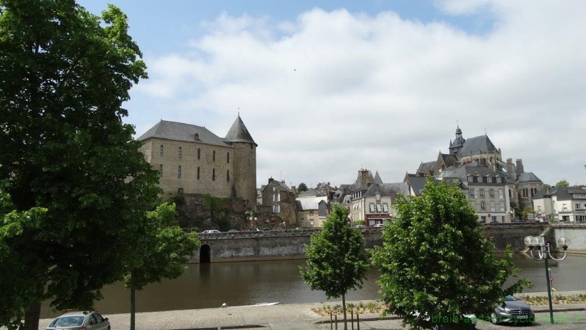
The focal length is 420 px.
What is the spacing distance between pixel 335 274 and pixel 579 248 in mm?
49850

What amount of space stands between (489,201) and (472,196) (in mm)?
2821

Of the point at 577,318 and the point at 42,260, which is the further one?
the point at 577,318

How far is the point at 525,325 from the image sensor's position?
1409 cm

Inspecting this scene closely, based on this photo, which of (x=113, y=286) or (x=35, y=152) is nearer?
(x=35, y=152)

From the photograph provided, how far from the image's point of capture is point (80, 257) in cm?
852

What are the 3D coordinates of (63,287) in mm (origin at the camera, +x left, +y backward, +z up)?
(4277, -7793, -2274)

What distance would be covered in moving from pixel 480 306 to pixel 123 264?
24.9 ft

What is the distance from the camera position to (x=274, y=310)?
703 inches

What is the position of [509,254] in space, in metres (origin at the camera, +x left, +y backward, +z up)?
(-4.63, -8.98, -1.91)

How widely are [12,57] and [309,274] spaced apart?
1063 cm

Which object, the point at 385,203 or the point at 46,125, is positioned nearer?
the point at 46,125

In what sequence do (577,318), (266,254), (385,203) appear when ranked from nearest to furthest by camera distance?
(577,318), (266,254), (385,203)

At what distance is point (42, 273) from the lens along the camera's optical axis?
25.2ft

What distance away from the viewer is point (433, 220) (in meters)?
8.95

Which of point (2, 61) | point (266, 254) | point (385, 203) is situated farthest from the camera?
point (385, 203)

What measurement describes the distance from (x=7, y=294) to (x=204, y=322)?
1002 cm

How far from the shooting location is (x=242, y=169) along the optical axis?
67.6 meters

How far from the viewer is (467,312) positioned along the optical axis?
848cm

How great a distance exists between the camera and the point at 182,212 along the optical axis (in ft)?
189

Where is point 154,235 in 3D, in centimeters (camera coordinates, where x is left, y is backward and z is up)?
(475, -1440, -243)

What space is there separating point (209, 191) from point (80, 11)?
181ft

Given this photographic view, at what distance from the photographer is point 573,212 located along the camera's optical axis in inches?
2749
